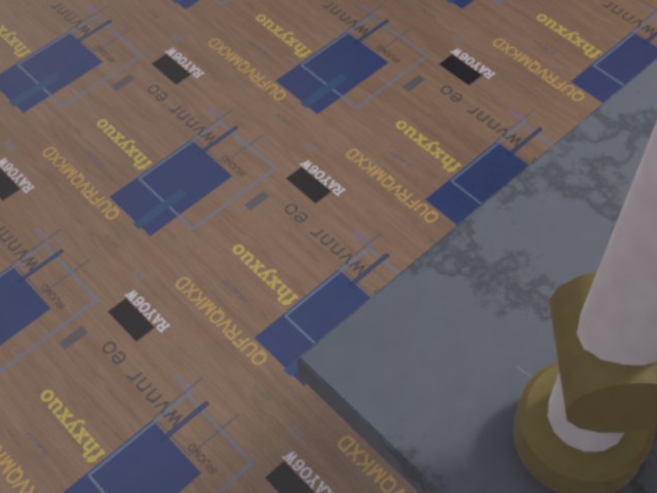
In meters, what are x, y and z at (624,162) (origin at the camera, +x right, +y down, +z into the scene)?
(0.220, -0.062, 0.763)

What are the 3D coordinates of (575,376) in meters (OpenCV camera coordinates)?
(0.126, 0.066, 0.523)

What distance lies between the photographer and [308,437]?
53.31 inches

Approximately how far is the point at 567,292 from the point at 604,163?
0.244 metres

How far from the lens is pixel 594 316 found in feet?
1.646

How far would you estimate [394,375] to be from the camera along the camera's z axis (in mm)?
670

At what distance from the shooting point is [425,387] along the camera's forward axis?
2.182 ft

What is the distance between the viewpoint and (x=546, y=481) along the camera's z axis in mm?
617

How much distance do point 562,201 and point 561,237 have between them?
3.2 cm

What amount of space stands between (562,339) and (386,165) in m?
1.076

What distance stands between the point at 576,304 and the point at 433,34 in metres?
1.284

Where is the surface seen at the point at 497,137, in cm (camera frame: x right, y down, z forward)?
(26.9, -17.4, 163.0)

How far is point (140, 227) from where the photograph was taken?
1551mm

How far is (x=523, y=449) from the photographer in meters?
0.621

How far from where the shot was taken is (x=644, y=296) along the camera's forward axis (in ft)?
1.508

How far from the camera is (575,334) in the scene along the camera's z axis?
533 millimetres

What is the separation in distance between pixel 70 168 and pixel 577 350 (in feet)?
4.031
